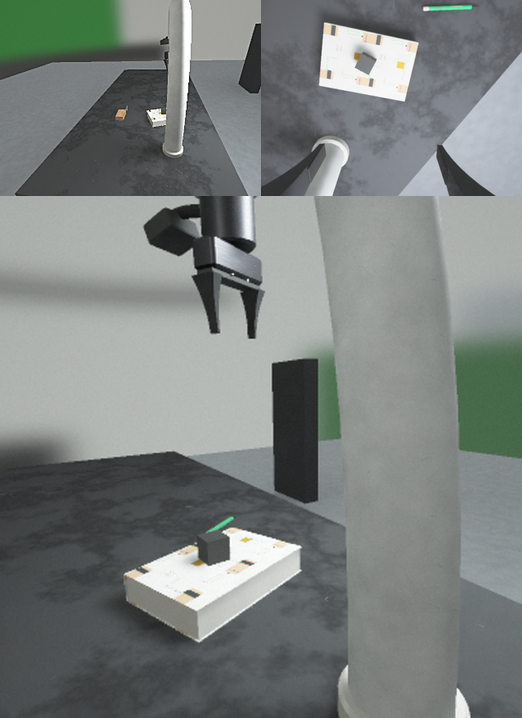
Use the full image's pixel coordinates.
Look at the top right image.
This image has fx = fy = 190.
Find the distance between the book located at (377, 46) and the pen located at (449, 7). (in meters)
Approximately 0.163 meters.
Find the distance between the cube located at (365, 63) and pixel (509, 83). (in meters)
Approximately 1.034 meters.
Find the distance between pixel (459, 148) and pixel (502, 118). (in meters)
Approximately 0.323 meters.
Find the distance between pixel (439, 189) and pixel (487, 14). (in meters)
Approximately 1.275 meters.
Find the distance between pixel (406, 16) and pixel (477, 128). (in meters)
Approximately 1.016 meters.
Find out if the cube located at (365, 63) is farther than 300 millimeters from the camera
Yes.
